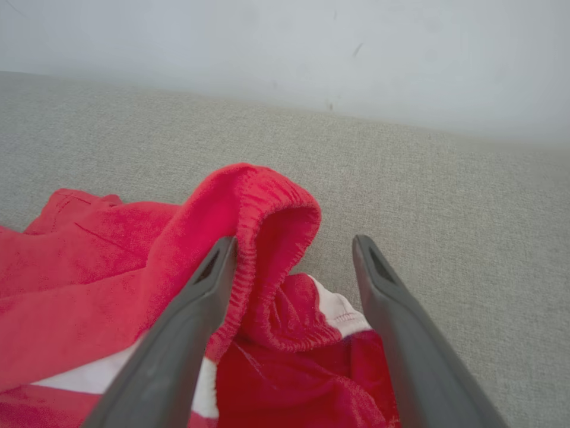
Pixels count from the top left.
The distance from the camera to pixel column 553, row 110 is 13 in.
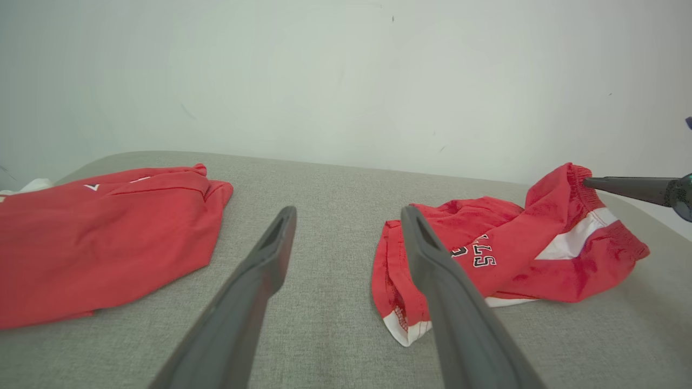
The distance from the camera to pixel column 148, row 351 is 7 in.
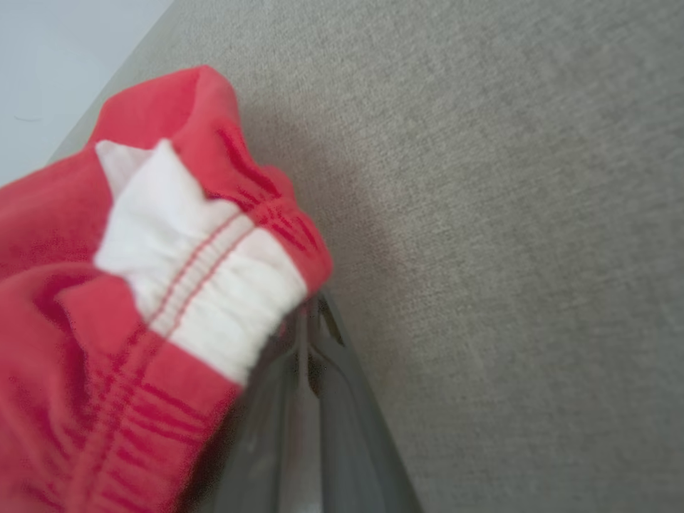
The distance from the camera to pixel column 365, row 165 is 4 in.
